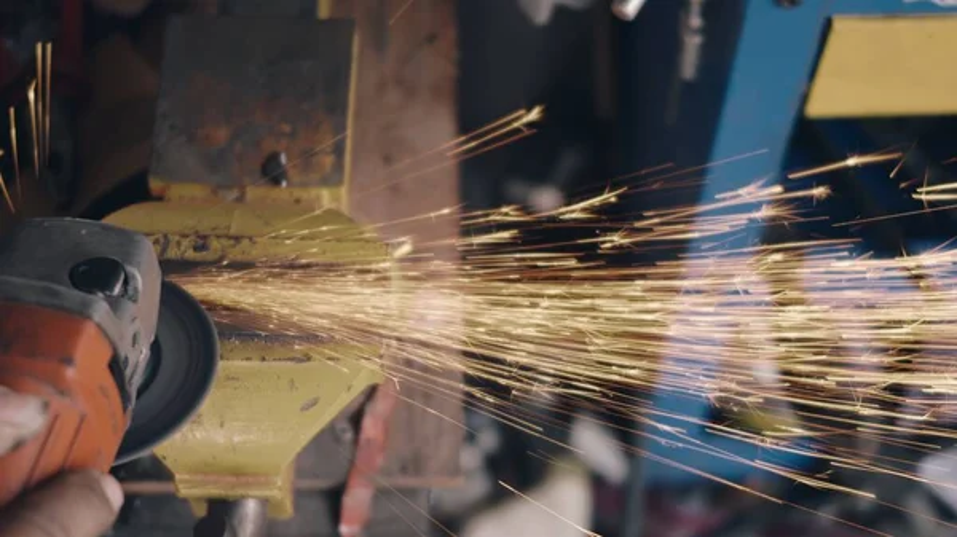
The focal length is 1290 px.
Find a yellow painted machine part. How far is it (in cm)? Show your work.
Location: (260, 370)
Endpoints: (260, 204), (270, 510)
Size in pixels = sqrt((270 - 260)**2 + (510 - 204)**2) = 306 px
True size ~ 20.0 cm
Distance from the camera = focal length * true size / size in pixels = 1290 * 20.0 / 306 = 84.3 cm
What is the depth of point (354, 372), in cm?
83.4
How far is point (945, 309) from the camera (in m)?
1.04
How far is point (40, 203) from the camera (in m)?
1.05
